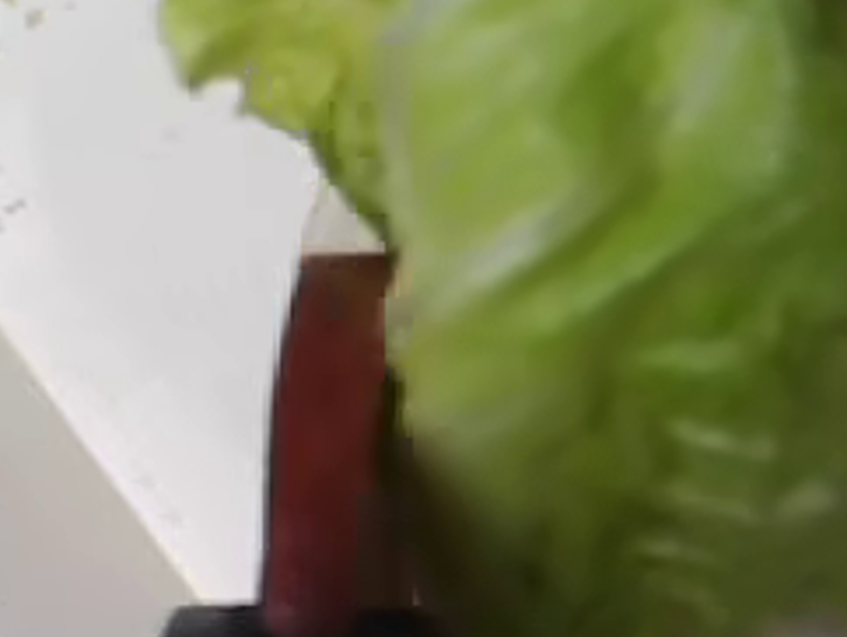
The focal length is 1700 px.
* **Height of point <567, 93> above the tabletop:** 0.036 m
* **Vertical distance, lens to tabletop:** 0.119 m
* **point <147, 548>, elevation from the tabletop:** 0.000 m
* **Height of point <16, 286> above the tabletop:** 0.000 m
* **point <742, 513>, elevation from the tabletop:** 0.030 m
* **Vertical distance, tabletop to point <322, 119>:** 0.026 m
